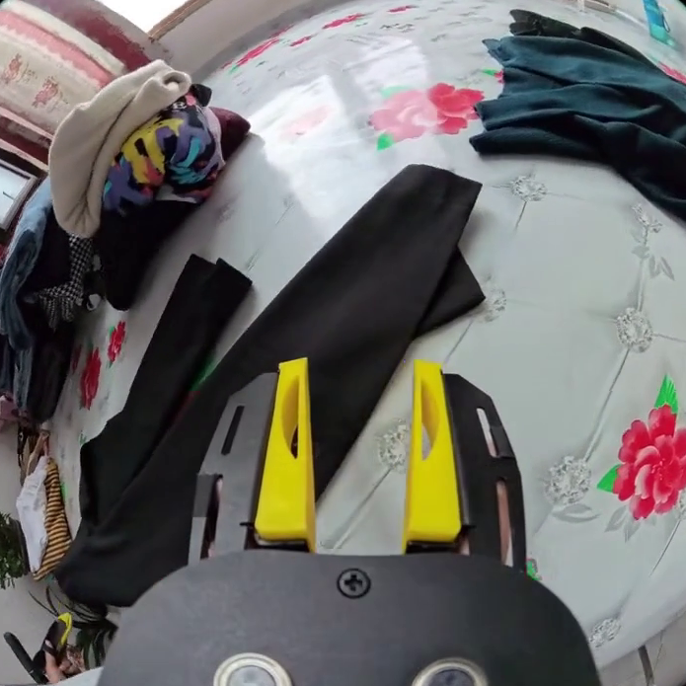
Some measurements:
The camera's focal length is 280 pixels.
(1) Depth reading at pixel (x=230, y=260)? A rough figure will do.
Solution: 35 cm.
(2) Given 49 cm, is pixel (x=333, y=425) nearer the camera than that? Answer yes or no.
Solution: yes
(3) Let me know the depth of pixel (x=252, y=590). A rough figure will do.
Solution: It's about 4 cm away.
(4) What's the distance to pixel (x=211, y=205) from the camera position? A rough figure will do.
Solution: 43 cm from the camera.
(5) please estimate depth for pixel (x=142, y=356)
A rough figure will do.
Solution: Depth: 40 cm.
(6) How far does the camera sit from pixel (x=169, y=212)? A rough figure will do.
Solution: Approximately 43 cm.
